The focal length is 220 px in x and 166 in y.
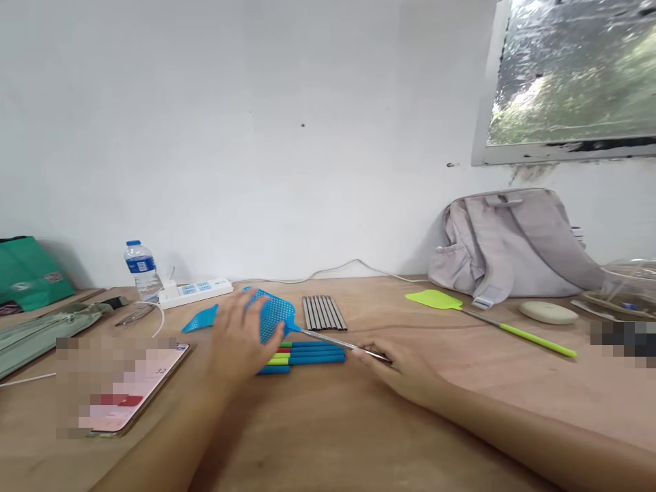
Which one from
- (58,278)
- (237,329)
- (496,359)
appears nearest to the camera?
(237,329)

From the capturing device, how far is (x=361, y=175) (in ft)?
2.177

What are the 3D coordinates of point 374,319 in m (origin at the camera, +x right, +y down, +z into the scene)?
(0.095, 0.210, 0.491)

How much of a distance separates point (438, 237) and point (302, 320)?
546 mm

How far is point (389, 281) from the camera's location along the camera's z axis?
28.23 inches

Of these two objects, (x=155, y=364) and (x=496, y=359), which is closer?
(x=155, y=364)

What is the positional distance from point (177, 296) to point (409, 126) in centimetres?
88.9

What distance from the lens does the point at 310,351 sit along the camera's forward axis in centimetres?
36.6

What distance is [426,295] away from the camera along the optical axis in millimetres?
612

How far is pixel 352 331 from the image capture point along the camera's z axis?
445mm

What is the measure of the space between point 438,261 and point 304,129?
0.597m

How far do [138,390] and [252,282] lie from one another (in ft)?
1.458

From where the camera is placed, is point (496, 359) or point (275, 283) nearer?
point (496, 359)

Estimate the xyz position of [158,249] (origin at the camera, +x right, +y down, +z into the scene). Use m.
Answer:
(-0.575, 0.017, 0.655)

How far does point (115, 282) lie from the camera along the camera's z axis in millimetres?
673

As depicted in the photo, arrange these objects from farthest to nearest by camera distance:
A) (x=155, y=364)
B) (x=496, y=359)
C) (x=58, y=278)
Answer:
(x=58, y=278) → (x=496, y=359) → (x=155, y=364)

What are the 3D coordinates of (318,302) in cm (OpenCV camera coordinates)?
(-2.8, 19.5, 56.8)

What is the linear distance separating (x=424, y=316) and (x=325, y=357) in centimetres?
26.3

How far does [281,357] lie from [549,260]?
0.703 m

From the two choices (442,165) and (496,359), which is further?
(442,165)

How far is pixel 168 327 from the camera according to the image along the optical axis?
44.5 centimetres

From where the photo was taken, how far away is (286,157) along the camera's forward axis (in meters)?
0.613

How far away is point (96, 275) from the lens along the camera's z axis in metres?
0.657
